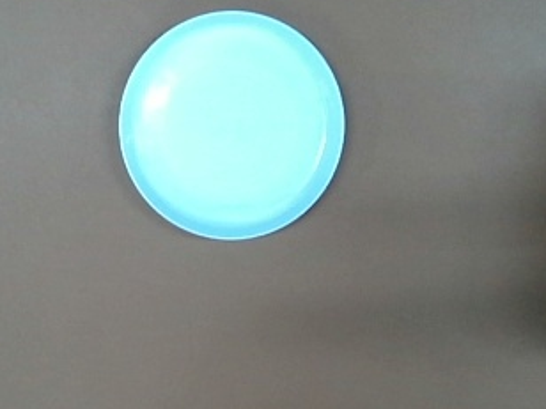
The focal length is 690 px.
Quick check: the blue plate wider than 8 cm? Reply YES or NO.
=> YES
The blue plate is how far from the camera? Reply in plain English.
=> Estimated at 57.8 cm.
